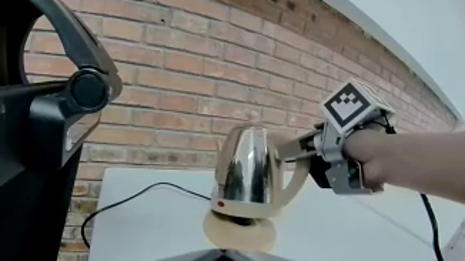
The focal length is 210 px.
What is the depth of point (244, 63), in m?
0.685
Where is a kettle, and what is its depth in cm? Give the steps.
Pixel: (250, 176)
Edges: (251, 218), (271, 131)
Apparent size = √((271 − 251)² + (218 − 131)²) = 89 px
Actual size ≈ 16.5 cm
Distance = focal length × actual size / apparent size = 210 × 16.5 / 89 = 38.9 cm
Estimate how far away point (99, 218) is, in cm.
37.4
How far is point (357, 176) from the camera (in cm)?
26.8
